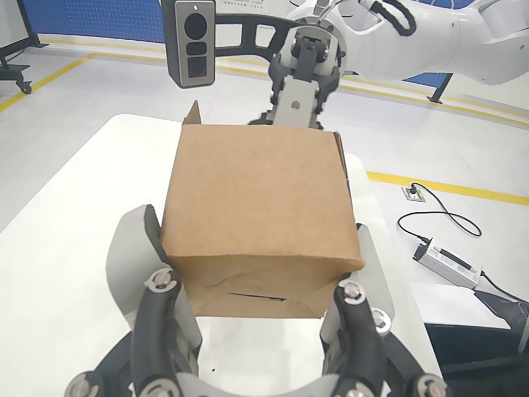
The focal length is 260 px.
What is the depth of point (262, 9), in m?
2.301
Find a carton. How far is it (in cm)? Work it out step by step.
Location: (257, 194)
Edges: (163, 219), (355, 223)
Span in pixels = sqrt((355 - 163)^2 + (223 - 219)^2) = 192 px
Physical span: about 7.7 cm
Depth = focal length * physical span / span in pixels = 260 * 7.7 / 192 = 10.4 cm
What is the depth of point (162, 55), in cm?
268.0
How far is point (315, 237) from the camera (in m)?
0.101
